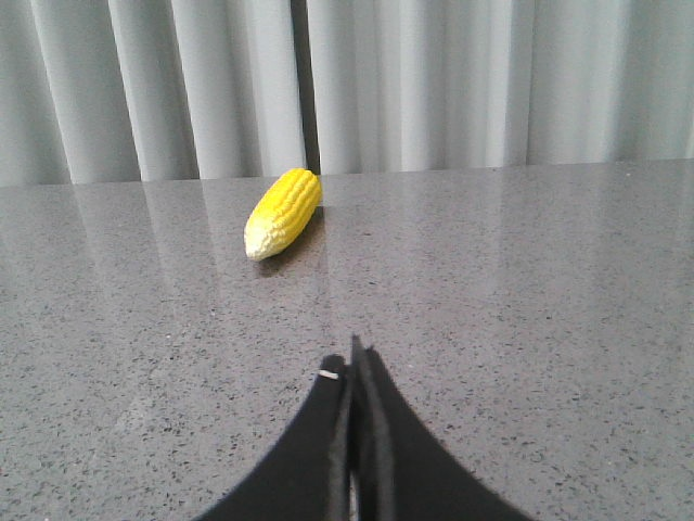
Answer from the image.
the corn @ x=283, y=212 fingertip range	34.8 centimeters
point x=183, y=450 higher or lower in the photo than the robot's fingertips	lower
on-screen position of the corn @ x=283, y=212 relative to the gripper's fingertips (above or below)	above
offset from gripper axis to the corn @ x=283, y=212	5.7 centimeters left, then 6.0 centimeters down
